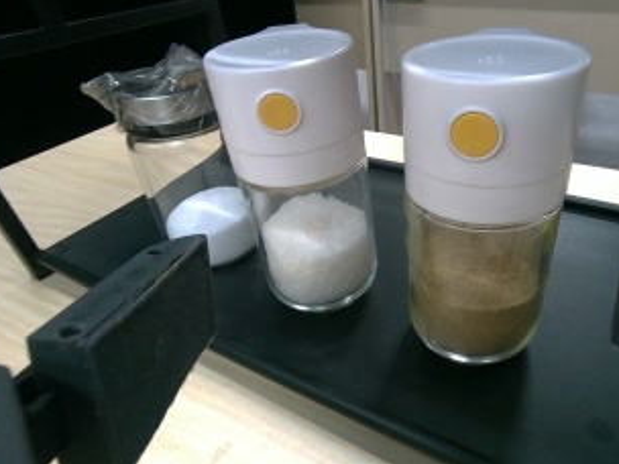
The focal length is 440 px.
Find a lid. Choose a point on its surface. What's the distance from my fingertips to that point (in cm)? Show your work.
Where the fingertips would meet: pixel (407, 248), depth ≈ 11.2 cm
Lid: pixel (493, 82), depth ≈ 12.4 cm
Forward = object depth − fingertip depth = 12.4 − 11.2 = 1.2 cm
Right of the fingertips ≈ 2.5 cm
Down from the fingertips ≈ -4.6 cm
Total distance = √(forward² + right² + down²) = √(1.2² + 2.5² + (-4.6)²) = 5.4 cm
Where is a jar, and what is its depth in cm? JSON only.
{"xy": [282, 72], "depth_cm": 15.5}
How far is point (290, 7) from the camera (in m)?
1.265
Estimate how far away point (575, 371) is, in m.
0.196
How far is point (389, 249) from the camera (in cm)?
27.4
